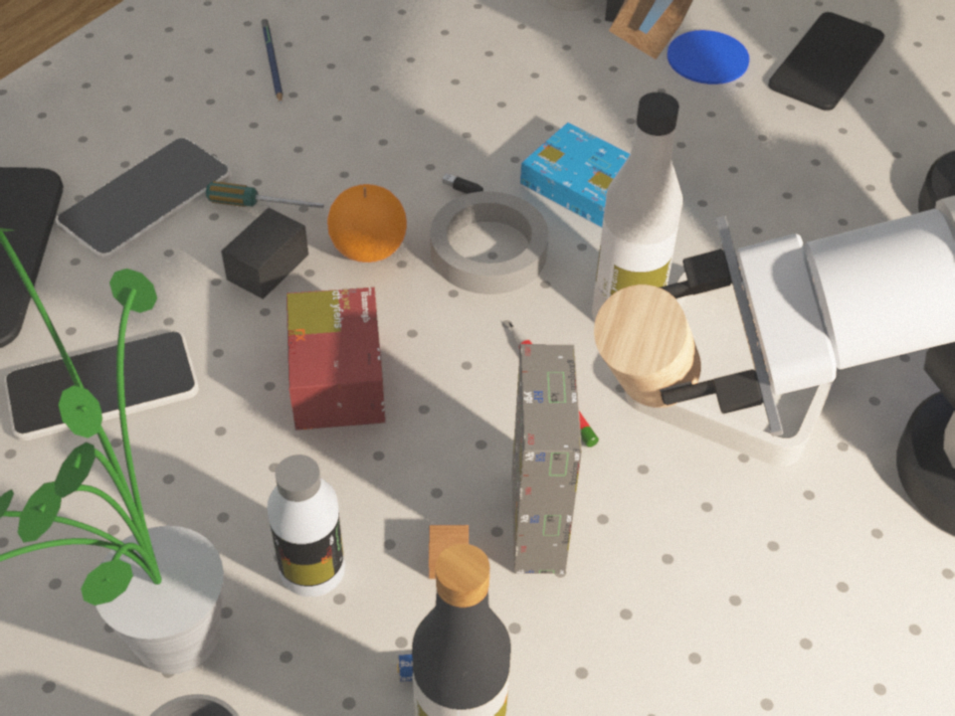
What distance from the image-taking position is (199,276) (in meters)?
1.167

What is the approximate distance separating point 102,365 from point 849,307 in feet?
2.135

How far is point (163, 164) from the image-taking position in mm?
1247

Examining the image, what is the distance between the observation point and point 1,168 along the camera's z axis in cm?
123.7

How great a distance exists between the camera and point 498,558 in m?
0.990

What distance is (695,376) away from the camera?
750 millimetres

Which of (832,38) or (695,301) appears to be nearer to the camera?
(695,301)

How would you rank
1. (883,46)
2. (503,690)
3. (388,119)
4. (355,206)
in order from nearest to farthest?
(503,690) < (355,206) < (388,119) < (883,46)

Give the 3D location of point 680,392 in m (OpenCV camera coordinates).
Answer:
(0.110, 0.019, 0.714)

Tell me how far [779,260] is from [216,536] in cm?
50.2

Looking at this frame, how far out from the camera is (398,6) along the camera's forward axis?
4.670 feet

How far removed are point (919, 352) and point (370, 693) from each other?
1.806 feet

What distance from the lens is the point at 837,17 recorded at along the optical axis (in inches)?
55.52

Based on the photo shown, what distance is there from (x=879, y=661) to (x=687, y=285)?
376 mm

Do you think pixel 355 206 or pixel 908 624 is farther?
pixel 355 206

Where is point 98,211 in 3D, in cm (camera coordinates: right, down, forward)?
(-34.6, -13.4, 120.6)

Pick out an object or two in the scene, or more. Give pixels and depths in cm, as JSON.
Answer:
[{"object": "coaster", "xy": [708, 57], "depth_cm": 137.0}, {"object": "phone", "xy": [141, 198], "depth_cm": 121.7}]

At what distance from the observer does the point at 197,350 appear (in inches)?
43.85
